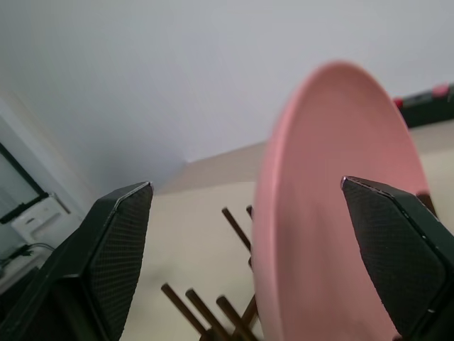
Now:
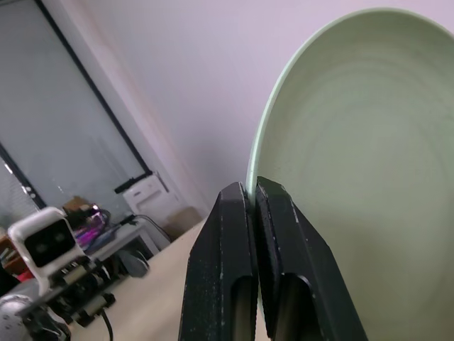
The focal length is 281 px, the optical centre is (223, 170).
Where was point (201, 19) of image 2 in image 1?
[88, 31]
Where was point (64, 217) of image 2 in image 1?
out of view
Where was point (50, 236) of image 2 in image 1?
out of view
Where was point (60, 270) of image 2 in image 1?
out of view
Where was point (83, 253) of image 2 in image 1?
out of view
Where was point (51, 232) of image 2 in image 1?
out of view
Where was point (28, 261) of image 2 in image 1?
out of view
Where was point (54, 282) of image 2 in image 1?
out of view
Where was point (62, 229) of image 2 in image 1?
out of view
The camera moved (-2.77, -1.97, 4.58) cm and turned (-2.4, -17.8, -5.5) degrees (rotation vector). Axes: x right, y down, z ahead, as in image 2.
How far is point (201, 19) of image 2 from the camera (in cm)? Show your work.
In image 1: (88, 31)
Lens distortion: small
With the camera's turn undone = (88, 31) rotated by (2.4, 17.8, 5.5) degrees = (195, 21)
Shift in x = 195 - 201 = -6 px, too small to triangulate
Depth ≈ 86.2 cm
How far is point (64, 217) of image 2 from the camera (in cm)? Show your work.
In image 1: out of view, so can't triangulate
Depth ≈ 28.0 cm
